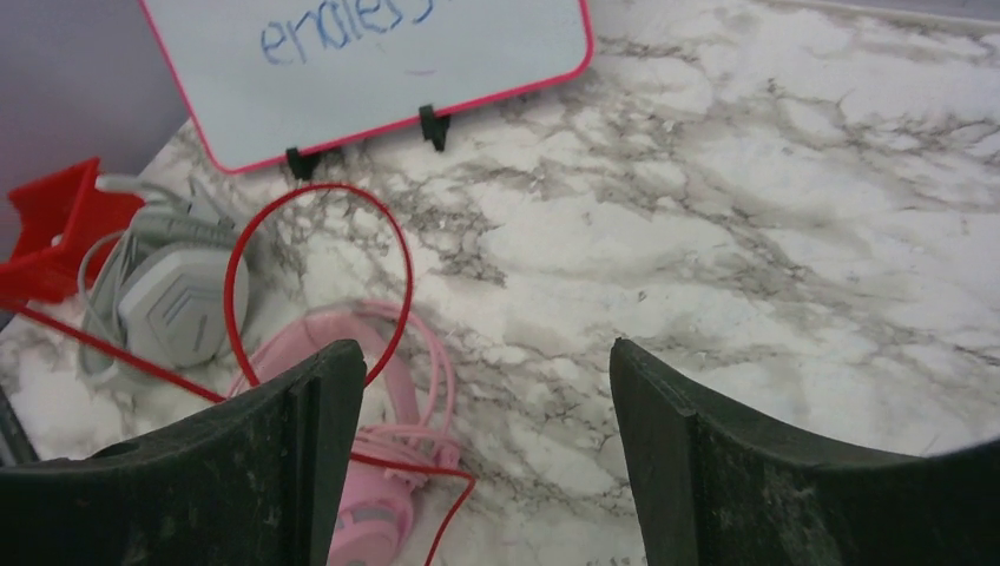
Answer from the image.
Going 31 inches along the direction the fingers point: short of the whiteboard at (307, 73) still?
No
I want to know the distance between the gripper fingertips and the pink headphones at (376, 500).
191 millimeters
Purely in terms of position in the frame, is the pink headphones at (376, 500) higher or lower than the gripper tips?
Lower
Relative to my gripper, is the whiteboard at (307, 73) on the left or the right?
Left
